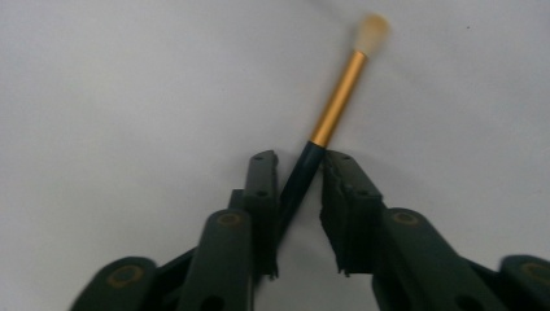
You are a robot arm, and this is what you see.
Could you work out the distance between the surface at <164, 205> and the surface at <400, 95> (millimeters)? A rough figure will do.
101 mm

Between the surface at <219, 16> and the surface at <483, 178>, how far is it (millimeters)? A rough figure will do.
118 mm

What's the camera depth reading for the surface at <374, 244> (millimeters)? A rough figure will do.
71 mm

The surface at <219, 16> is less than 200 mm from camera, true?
yes

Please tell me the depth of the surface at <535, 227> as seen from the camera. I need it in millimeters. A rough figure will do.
112 mm

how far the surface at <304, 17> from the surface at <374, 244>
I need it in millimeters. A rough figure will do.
80 mm

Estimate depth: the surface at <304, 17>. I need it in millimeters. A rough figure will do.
102 mm

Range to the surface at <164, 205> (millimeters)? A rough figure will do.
113 mm

